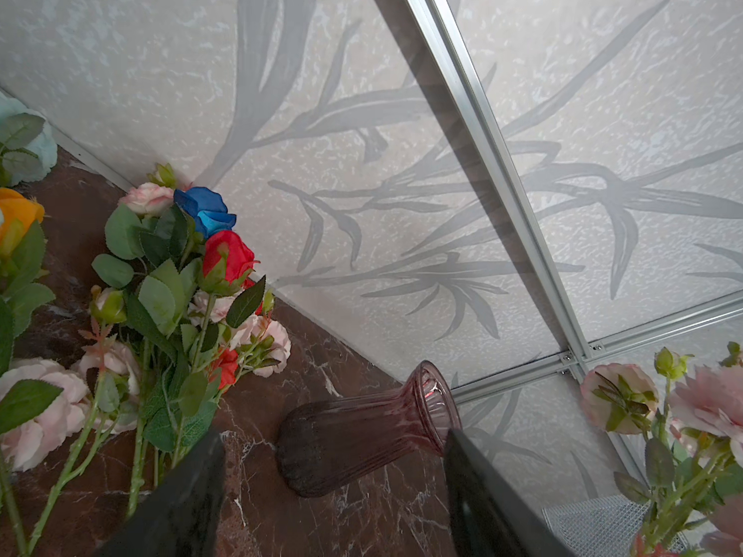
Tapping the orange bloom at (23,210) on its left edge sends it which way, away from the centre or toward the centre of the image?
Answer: toward the centre
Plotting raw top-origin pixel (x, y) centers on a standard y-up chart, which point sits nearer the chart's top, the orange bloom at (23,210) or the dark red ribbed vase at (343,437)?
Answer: the dark red ribbed vase
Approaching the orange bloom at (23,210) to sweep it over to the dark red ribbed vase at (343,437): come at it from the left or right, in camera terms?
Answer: left
